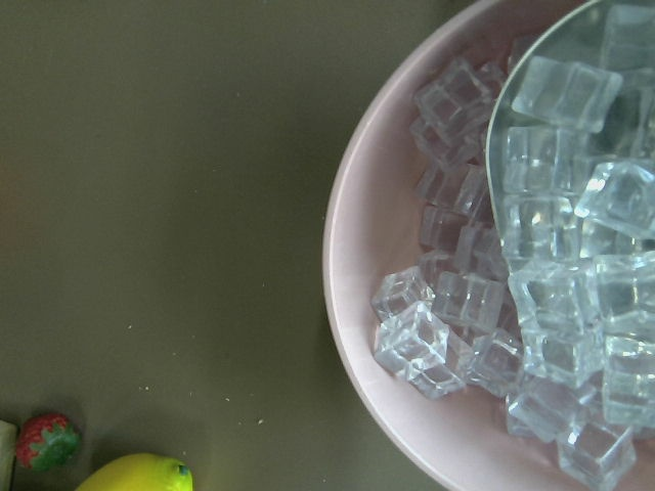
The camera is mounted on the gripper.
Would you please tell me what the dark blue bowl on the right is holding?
The bowl is pink, not dark blue; it holds clear cubes.

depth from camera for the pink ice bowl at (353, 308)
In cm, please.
about 19.5cm

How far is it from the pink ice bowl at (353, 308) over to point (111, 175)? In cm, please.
about 17.8cm

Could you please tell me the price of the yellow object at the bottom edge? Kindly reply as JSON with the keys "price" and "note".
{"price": null, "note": "The price can't be told from the photo."}

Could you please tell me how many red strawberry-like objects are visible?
Just one.

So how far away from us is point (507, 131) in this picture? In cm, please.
about 16.9cm

